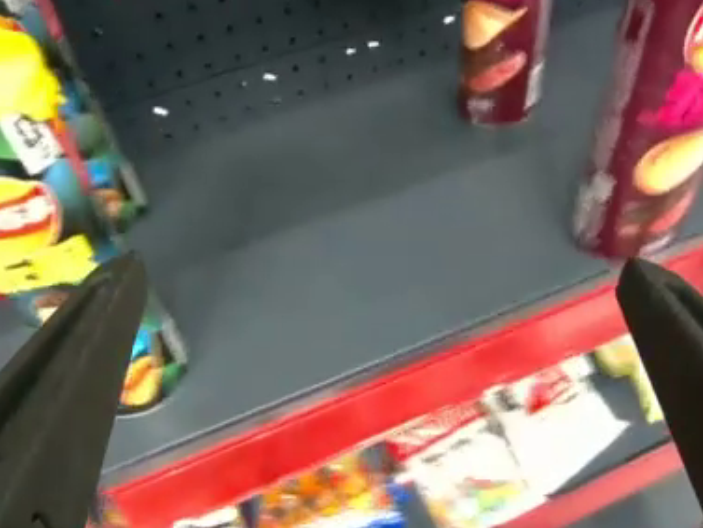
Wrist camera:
Query: From where this photo was taken, how far away is the spot at pixel (241, 312), in cm? Answer in a sentence.
Result: Its depth is about 41.1 centimetres.
Query: Is the spot at pixel (334, 129) set back farther from the camera than the spot at pixel (498, 368)?
Result: Yes.
Query: How far is the spot at pixel (467, 527) from where the picture was taken, in cm? Tell me briefly.
Result: Somewhere near 68.9 centimetres.
Query: The spot at pixel (317, 47) is how far from the camera, in cm? Tell me briefly.
Result: Roughly 55.6 centimetres from the viewpoint.
Query: Distance from camera to the spot at pixel (642, 519) minus distance to the spot at pixel (330, 262): what is it, in cm? Answer in a sentence.
Result: The gap is 57.7 centimetres.
Query: Straight-line distance, the spot at pixel (317, 47) to the spot at pixel (330, 262), in cm? Tell me briefly.
Result: Best guess: 22.5 centimetres.
